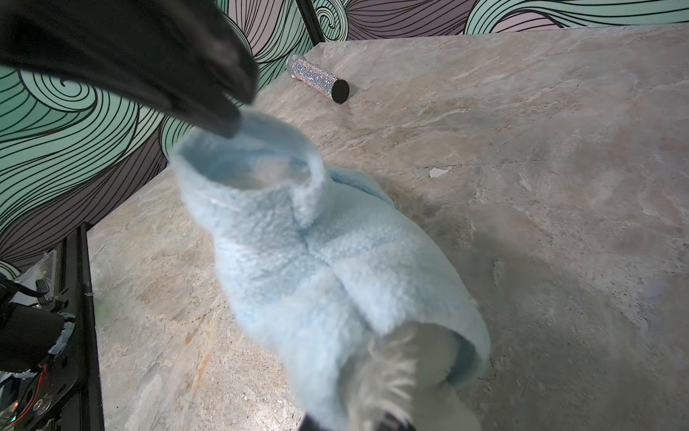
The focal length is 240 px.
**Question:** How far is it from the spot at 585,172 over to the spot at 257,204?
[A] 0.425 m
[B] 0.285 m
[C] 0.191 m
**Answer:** B

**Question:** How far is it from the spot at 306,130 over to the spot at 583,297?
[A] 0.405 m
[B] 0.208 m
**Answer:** A

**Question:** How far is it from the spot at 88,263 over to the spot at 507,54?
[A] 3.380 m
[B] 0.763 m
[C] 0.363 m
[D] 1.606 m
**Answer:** B

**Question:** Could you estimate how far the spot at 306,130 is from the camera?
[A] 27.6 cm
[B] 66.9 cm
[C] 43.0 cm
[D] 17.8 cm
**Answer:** C

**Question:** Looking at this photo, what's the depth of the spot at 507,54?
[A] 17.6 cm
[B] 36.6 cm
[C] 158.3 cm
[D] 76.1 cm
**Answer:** B

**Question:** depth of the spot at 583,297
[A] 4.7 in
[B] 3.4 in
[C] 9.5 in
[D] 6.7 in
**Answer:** D

